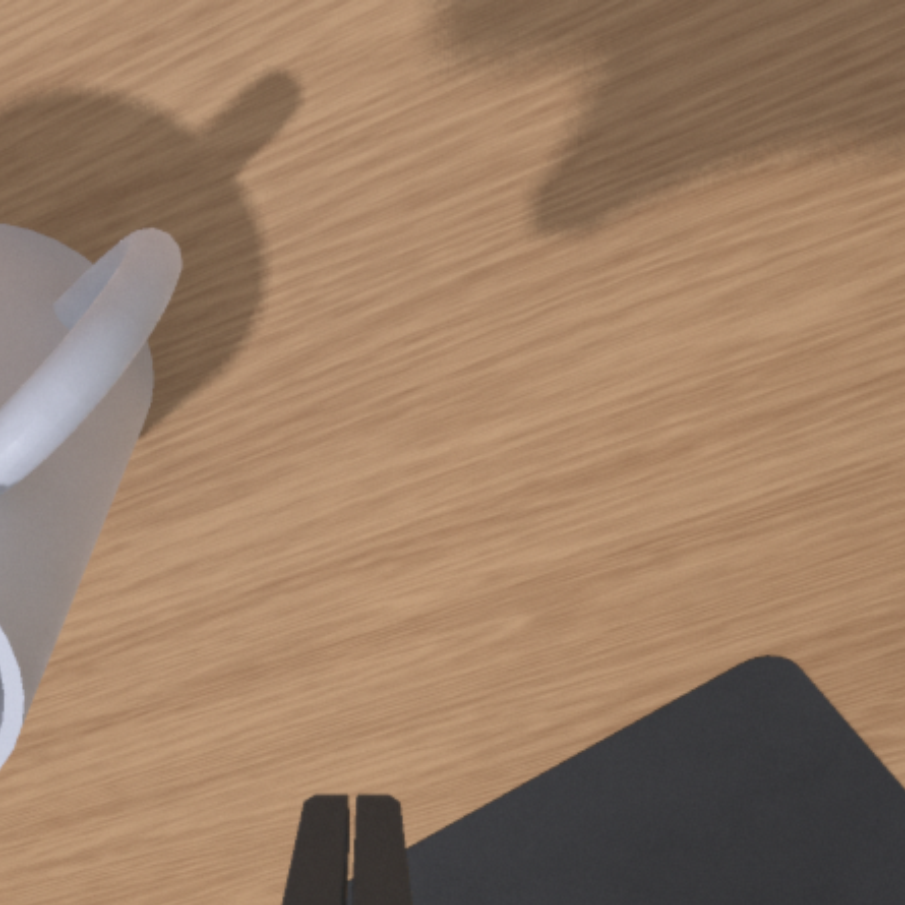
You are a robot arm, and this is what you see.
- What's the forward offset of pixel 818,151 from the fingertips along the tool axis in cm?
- approximately 13.6 cm
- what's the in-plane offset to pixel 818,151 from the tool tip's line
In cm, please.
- 9.6 cm to the right / 5.4 cm up
